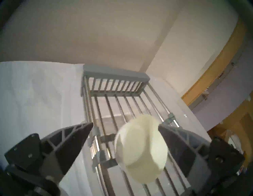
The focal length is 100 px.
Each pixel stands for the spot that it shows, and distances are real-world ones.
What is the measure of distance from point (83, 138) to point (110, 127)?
0.322 m

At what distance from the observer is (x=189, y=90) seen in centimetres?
91.6

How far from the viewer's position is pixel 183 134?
78mm

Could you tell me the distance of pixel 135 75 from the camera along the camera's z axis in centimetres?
30.5

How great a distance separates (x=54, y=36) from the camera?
637 mm

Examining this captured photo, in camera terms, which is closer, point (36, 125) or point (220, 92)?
point (36, 125)

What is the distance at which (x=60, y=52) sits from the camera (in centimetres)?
75.4

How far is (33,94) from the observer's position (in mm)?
356

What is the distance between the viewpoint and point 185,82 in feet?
2.819

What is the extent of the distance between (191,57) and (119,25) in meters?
0.699

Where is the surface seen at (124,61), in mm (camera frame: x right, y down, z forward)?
(-7, -402, 1059)

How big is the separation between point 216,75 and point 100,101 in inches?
45.29

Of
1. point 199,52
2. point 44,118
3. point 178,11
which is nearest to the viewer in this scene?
point 44,118

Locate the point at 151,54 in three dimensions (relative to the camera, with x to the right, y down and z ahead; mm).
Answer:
(297, -512, 1096)

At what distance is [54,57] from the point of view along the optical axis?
75.5 centimetres

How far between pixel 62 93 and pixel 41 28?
617mm

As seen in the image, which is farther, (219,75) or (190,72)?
(219,75)
